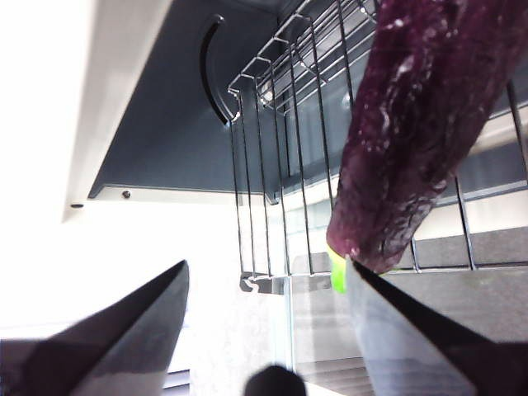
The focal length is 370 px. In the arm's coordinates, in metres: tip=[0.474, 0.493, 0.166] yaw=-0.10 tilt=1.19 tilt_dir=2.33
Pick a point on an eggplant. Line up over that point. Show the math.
Eggplant: at (421, 123)
Where the gripper would land: (496, 283)
Gap right in the image: about 0.051 m, ignoring height (the point only appears left of the landing spot because of the viewpoint)
Gap up in the image: about 0.040 m
Image right, in the arm's axes = (cos(yaw), sin(yaw)) = (cos(-0.10), sin(-0.10)) = (0.995, -0.100)
Image up, in the arm's axes = (-sin(yaw), cos(yaw)) = (0.100, 0.995)
Move = gap right * image right + gap up * image up = 0.051 * (0.995, -0.100) + 0.040 * (0.100, 0.995) = (0.055, 0.035) m
Target = tip + move = (0.474, 0.493) + (0.055, 0.035) = (0.529, 0.528) m
Length of the move = sqrt(0.055^2 + 0.035^2) = 0.065 m
Lined up already (within 0.02 m)? 0.065 >= 0.02, so no
